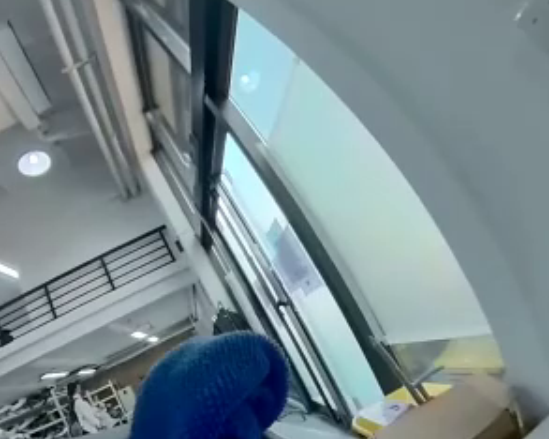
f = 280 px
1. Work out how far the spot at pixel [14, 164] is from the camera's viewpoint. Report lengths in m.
3.83 m
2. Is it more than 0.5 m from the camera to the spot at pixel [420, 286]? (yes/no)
Yes
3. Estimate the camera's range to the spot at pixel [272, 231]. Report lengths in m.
1.98 m
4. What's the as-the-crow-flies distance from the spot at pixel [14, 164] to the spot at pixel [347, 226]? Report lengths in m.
5.62 m
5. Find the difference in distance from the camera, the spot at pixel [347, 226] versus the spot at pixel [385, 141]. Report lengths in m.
0.78 m
